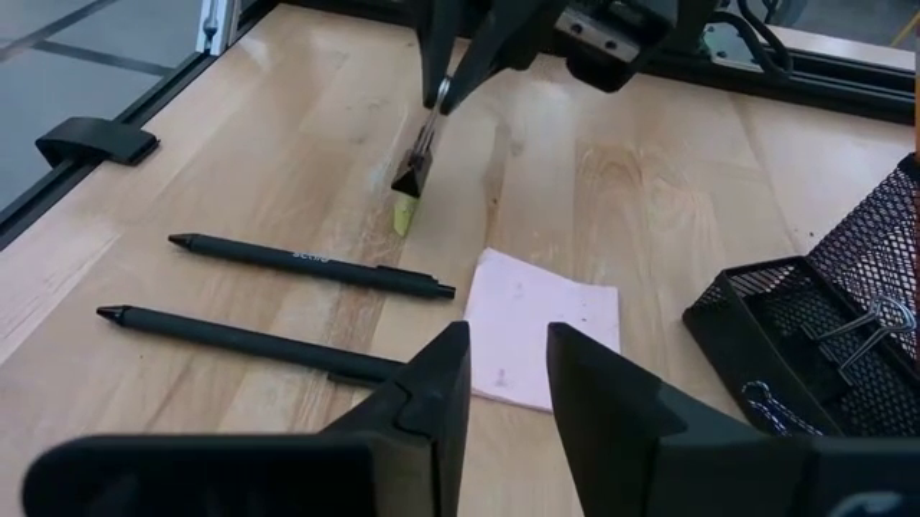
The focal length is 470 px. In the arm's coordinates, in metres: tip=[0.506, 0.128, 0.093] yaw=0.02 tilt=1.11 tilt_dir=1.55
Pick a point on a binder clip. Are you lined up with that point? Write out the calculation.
Binder clip: at (417, 165)
Where the gripper would land if lowered vertically: (465, 476)
Error right in the image: about -0.029 m
Error up in the image: about 0.144 m
Image right, in the arm's axes = (cos(yaw), sin(yaw)) = (cos(0.02), sin(0.02)) = (1.000, 0.020)
Image up, in the arm's axes = (-sin(yaw), cos(yaw)) = (-0.020, 1.000)
Move = error right * image right + error up * image up = -0.029 * (1.000, 0.020) + 0.144 * (-0.020, 1.000) = (-0.032, 0.143) m
Target = tip + move = (0.506, 0.128) + (-0.032, 0.143) = (0.474, 0.271) m
Distance to move = sqrt((-0.032)^2 + 0.143^2) = 0.147 m
Lined up (within 0.02 m)? 0.147 >= 0.02, so no
